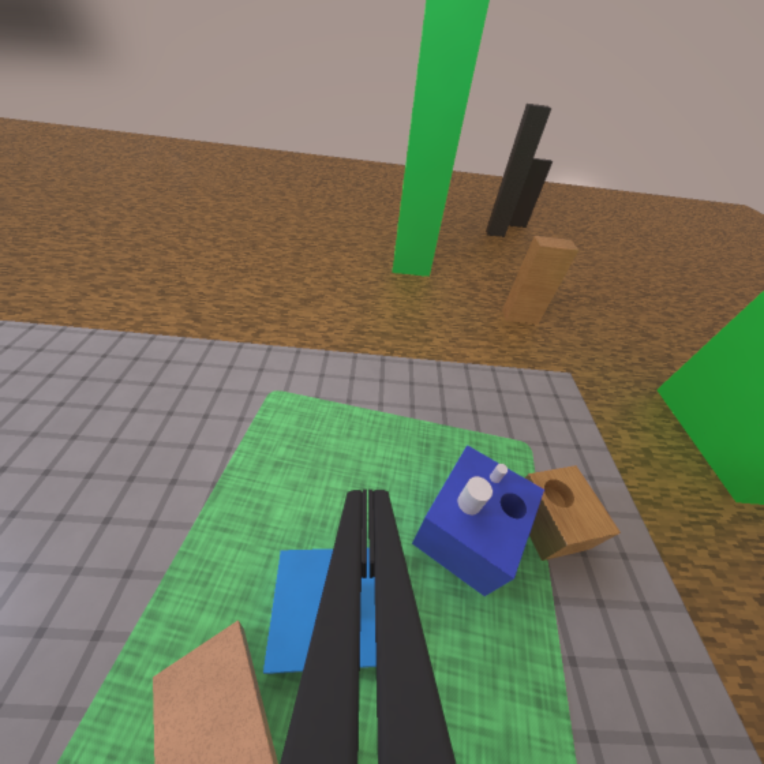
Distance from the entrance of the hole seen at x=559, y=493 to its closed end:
2 cm
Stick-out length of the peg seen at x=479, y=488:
3 cm
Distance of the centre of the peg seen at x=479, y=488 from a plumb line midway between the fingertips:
12 cm
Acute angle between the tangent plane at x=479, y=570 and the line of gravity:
0 degrees
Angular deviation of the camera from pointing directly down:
43 degrees
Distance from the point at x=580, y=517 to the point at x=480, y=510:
11 cm
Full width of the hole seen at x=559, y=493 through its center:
3 cm
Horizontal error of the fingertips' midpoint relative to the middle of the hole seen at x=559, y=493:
22 cm
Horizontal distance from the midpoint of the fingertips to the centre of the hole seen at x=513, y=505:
16 cm
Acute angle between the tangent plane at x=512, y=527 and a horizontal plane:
0 degrees
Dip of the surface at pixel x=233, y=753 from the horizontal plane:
22 degrees
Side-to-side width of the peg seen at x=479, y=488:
2 cm
